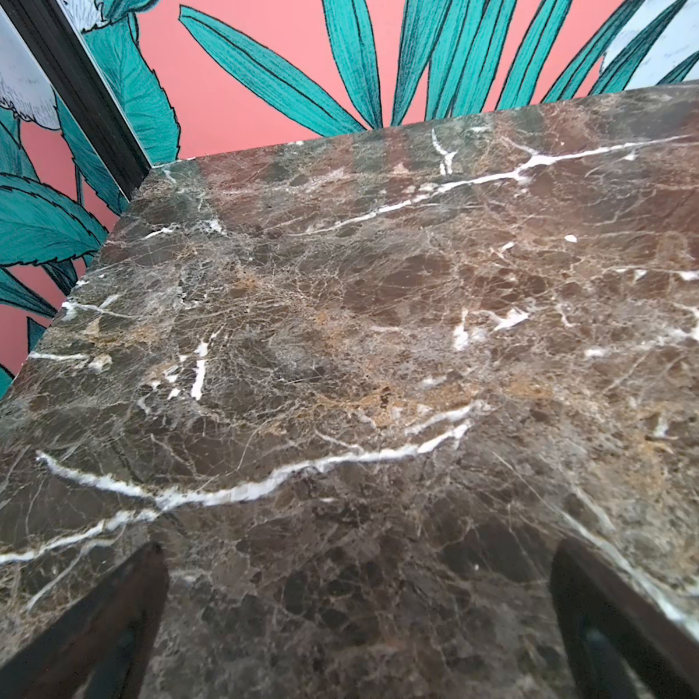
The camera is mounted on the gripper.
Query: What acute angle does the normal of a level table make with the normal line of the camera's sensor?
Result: 39 deg
